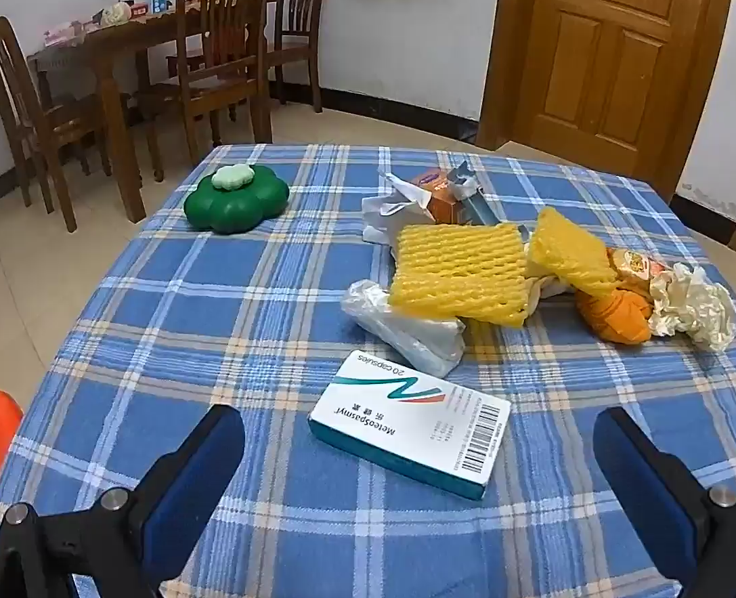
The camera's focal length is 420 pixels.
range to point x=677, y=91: 1.30 m
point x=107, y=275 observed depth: 0.30 m
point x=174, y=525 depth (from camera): 0.07 m
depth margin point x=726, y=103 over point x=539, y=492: 0.88 m
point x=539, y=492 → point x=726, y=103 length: 1.81 m
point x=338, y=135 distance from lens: 1.99 m
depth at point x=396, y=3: 1.70 m
